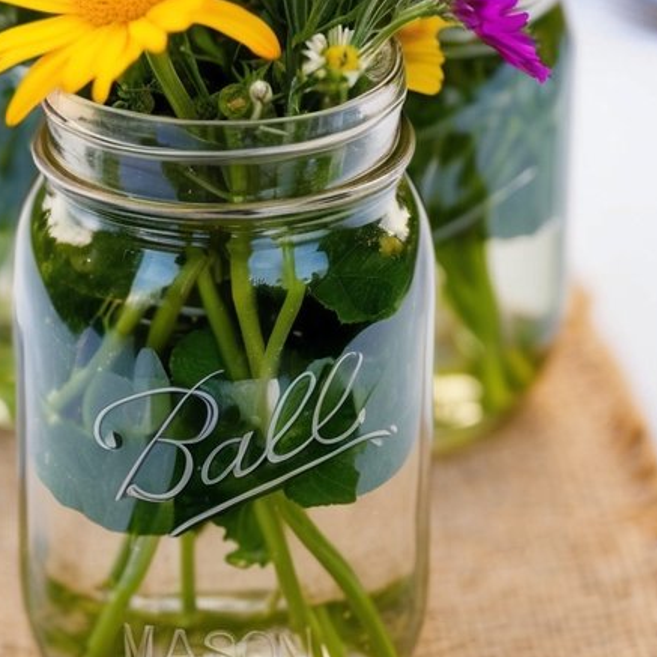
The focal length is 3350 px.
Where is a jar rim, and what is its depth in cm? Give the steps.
Location: (223, 206)
Edges: (47, 181), (397, 185)
Apparent span = √((397 − 47)² + (185 − 181)²) = 350 px
Actual span ≈ 6.9 cm
Depth = focal length × actual span / apparent span = 3350 × 6.9 / 350 = 66.0 cm
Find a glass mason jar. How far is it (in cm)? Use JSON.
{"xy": [224, 420], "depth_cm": 66.0}
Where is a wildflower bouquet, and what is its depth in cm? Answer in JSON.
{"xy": [277, 59], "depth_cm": 64.9}
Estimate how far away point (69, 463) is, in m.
0.68
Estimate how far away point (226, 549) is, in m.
0.68
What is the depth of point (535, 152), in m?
0.79
